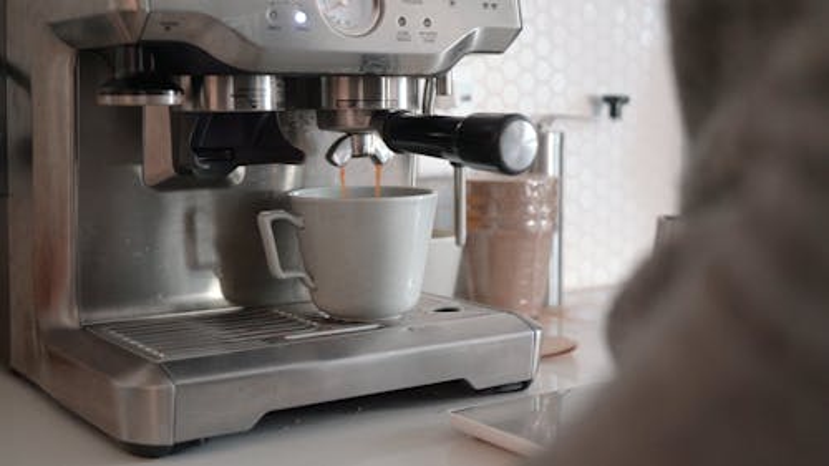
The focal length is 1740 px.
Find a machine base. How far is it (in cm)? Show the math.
Pixel: (274, 365)
Opposite edges: (45, 385), (538, 340)
Size in the image = √((538 - 45)² + (385 - 340)²) = 495 px
Actual size ≈ 30.6 cm
Depth = focal length · actual size / size in the image = 1740 · 30.6 / 495 = 107.6 cm
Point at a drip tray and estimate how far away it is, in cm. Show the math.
Pixel: (216, 332)
Opposite edges: (87, 329), (378, 325)
Size in the image = √((378 - 87)² + (329 - 325)²) = 291 px
Actual size ≈ 18.7 cm
Depth = focal length · actual size / size in the image = 1740 · 18.7 / 291 = 111.8 cm
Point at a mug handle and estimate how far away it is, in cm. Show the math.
Pixel: (272, 246)
Opposite edges: (267, 211), (312, 289)
Size in the image = √((312 - 267)² + (289 - 211)²) = 90 px
Actual size ≈ 5.9 cm
Depth = focal length · actual size / size in the image = 1740 · 5.9 / 90 = 114.1 cm
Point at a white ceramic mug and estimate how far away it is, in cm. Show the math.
Pixel: (357, 247)
Opposite edges: (262, 237), (425, 254)
Size in the image = √((425 - 262)² + (254 - 237)²) = 164 px
Actual size ≈ 10.6 cm
Depth = focal length · actual size / size in the image = 1740 · 10.6 / 164 = 112.5 cm
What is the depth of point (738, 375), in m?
0.553
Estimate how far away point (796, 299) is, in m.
0.547
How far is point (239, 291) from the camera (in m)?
1.208
